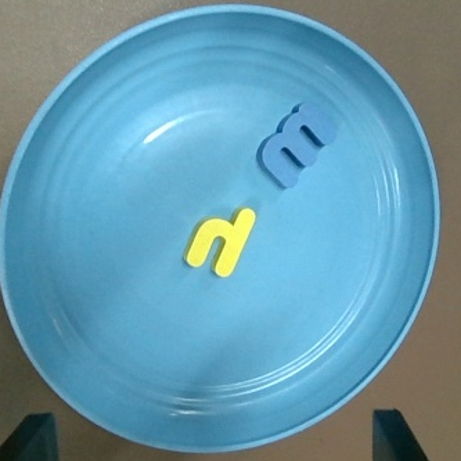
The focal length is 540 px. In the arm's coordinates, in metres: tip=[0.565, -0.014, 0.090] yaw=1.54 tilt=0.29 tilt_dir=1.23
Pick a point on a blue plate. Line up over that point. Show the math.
Blue plate: pixel (139, 305)
Going straight down, the gripper lands at: (172, 315)
Error right in the image ≈ -0.014 m
Error up in the image ≈ 0.007 m
Image right, in the arm's axes = (cos(yaw), sin(yaw)) = (cos(1.54), sin(1.54)) = (0.031, 1.000)
Image up, in the arm's axes = (-sin(yaw), cos(yaw)) = (-1.000, 0.031)
Move = error right × image right + error up × image up = -0.014 × (0.031, 1.000) + 0.007 × (-1.000, 0.031) = (-0.007, -0.014) m
New position = tip + move = (0.565, -0.014) + (-0.007, -0.014) = (0.558, -0.028) m
Distance to move = √((-0.007)² + (-0.014)²) = 0.016 m
Lined up before moving (within 0.02 m)? 0.016 < 0.02, so yes
